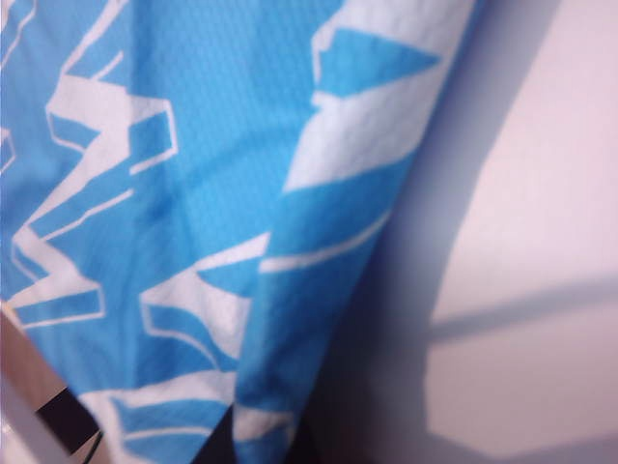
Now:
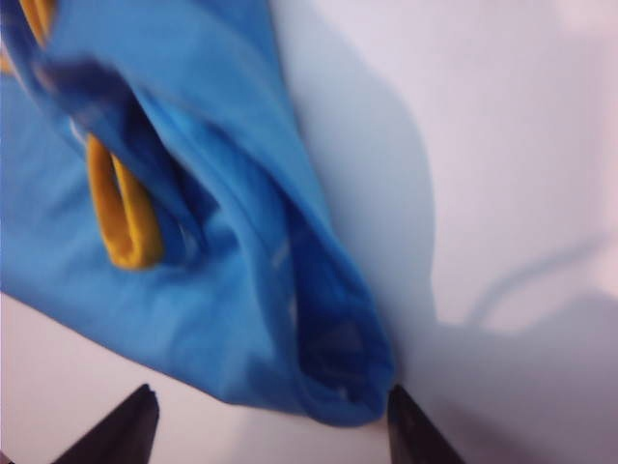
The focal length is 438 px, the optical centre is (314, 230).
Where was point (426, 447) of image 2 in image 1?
on the gripper
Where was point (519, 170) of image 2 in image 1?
out of view
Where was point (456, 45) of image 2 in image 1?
out of view
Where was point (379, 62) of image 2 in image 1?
out of view
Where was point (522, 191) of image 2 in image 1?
out of view
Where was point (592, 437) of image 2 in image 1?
out of view
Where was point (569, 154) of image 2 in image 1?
out of view
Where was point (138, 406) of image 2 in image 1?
on the gripper
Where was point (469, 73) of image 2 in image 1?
out of view
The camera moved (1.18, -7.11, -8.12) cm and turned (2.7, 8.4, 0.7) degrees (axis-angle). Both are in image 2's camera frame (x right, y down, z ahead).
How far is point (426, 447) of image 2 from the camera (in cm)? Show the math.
Same point in image 1: it moves with the camera, so can't triangulate
Depth by eye ~ 7.8 cm
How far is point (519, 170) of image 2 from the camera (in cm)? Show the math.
Same point in image 1: out of view, so can't triangulate
Depth by eye ~ 11.0 cm
